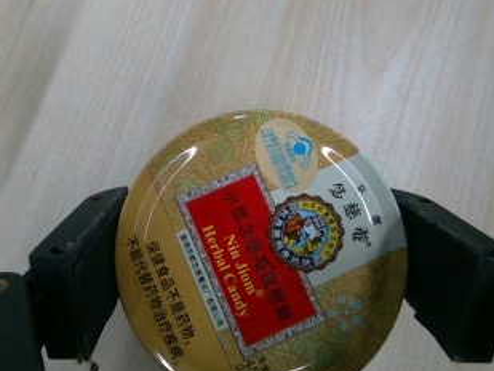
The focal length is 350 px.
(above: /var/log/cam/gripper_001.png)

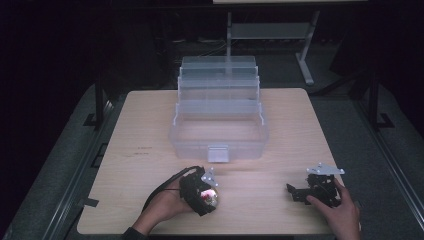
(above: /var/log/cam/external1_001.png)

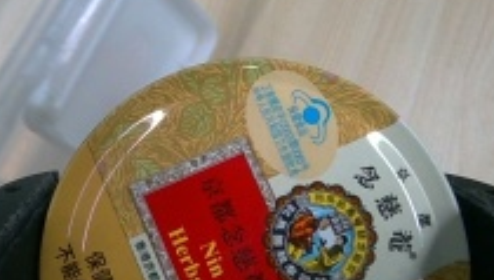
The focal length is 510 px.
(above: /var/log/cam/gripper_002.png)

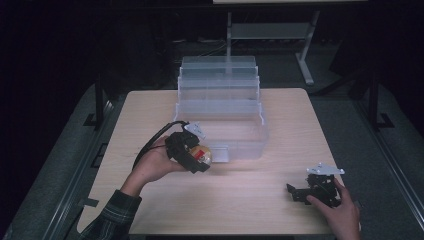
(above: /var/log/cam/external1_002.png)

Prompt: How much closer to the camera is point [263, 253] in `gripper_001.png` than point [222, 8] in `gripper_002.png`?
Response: 181 millimeters

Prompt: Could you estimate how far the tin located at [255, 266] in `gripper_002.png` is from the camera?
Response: 78 millimeters

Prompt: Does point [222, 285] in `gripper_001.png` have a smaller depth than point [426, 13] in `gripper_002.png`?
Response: yes

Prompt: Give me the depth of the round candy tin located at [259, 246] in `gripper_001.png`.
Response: 78 millimeters

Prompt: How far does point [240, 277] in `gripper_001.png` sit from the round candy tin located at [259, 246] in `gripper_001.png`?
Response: 8 millimeters

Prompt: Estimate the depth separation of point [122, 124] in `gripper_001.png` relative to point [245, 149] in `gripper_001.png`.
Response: 35 millimeters

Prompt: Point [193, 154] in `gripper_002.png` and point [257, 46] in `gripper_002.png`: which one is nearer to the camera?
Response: point [193, 154] in `gripper_002.png`

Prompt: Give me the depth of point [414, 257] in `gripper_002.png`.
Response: 81 millimeters

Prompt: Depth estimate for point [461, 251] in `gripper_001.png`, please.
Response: 72 millimeters

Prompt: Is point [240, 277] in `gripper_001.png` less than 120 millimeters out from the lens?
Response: yes

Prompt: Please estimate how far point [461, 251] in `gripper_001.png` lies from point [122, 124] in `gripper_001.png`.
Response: 102 millimeters

